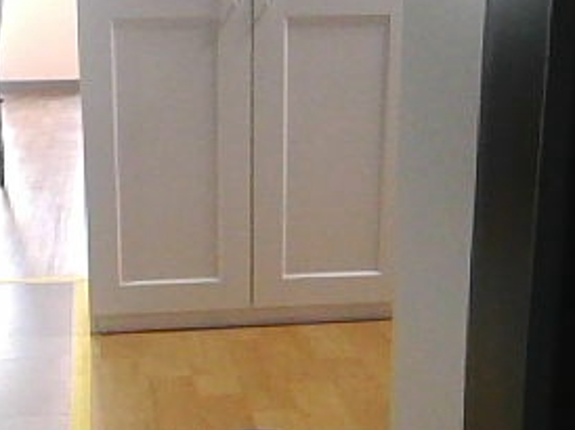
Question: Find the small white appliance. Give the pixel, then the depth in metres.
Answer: I don't see the small white appliance anywhere in the frame.

Question: Is the camera more than 1 m away from the white panelled cabinet at pixel [233, 53]? Write 1 for yes and 0 for no.
Answer: 1

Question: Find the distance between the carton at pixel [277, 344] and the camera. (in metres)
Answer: This photo doesn't show any carton.

